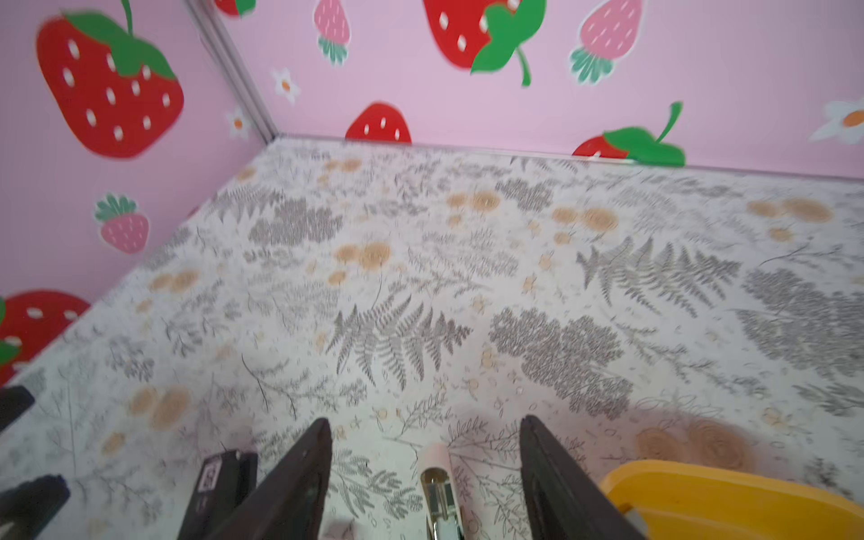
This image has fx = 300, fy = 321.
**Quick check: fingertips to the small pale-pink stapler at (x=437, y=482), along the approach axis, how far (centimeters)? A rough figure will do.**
Something like 5 centimeters.

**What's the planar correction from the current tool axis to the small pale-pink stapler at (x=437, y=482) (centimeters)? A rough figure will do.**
It's 1 centimeter to the right and 11 centimeters down.

